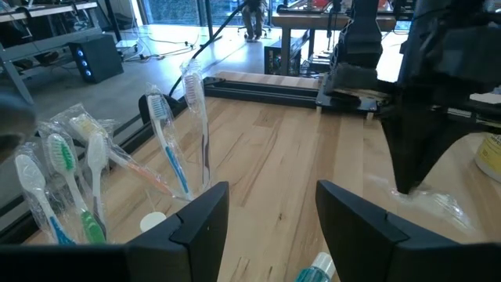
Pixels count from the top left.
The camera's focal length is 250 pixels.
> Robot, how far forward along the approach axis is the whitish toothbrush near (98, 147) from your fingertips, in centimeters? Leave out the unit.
10.5
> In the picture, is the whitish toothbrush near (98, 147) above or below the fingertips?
above
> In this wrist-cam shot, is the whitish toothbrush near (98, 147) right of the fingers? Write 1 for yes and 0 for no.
0
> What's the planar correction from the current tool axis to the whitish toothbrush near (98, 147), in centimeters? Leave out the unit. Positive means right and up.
-14.3, -2.2
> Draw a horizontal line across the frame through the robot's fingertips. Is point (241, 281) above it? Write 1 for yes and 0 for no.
0
